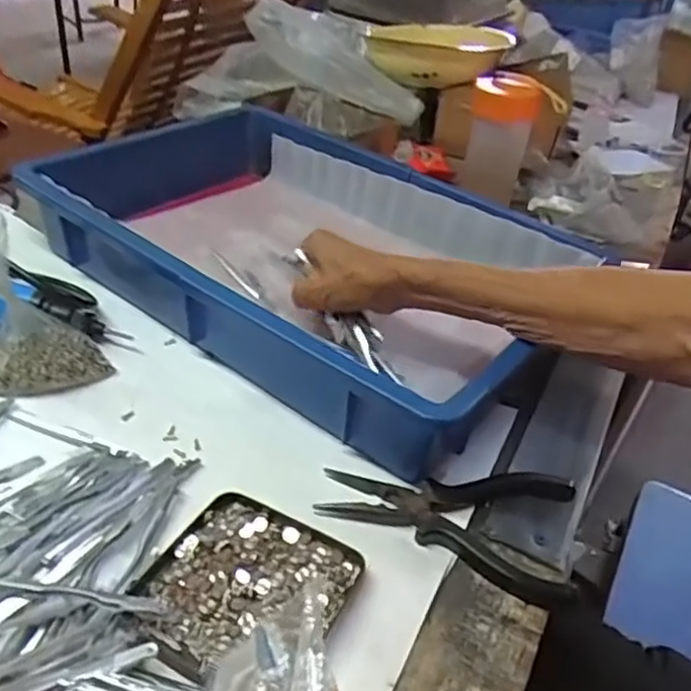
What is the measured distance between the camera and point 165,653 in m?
0.32

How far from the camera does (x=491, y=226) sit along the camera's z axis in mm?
613

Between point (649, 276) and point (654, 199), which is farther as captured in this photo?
point (654, 199)

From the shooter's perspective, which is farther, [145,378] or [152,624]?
[145,378]

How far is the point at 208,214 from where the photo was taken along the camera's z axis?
69.7cm

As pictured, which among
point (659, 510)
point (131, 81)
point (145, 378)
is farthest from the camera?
point (131, 81)

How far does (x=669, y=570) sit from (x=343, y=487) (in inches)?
35.52

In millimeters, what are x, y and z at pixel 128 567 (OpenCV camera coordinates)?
(-115, 118, 356)

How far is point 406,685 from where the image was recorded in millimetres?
324

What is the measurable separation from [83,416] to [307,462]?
15.3 centimetres

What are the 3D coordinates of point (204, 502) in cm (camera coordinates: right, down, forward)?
(-8.2, 9.1, 38.9)

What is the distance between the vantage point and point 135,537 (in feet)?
1.21

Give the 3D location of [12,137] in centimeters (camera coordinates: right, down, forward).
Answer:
(-57.8, -36.2, 117.8)

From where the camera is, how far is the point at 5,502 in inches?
14.86

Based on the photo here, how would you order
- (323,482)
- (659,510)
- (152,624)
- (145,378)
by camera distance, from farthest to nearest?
(659,510)
(145,378)
(323,482)
(152,624)

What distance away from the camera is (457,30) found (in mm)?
988

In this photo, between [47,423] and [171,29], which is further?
[171,29]

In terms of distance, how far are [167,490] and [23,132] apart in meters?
1.02

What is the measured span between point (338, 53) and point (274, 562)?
792 millimetres

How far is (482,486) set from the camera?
41.6cm

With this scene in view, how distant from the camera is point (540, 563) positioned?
0.39 m

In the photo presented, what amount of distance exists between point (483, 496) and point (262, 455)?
0.470 ft

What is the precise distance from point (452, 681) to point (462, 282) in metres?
0.24
